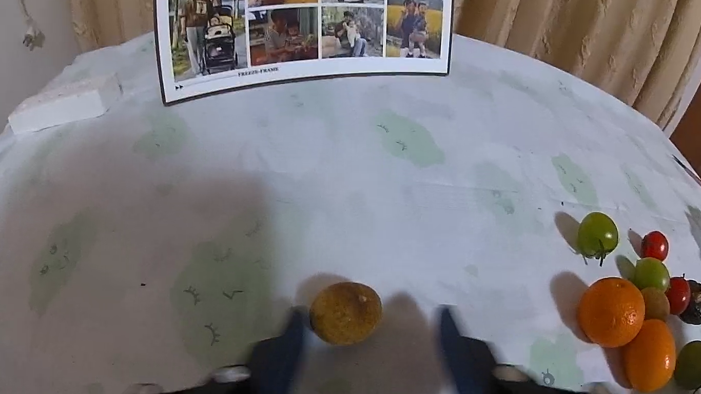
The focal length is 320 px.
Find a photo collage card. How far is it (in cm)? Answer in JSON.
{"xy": [256, 13], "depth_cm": 20.8}
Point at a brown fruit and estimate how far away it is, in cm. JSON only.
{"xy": [345, 311], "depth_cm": 11.1}
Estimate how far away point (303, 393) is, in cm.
10.8
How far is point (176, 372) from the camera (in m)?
0.101
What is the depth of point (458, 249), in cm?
16.3
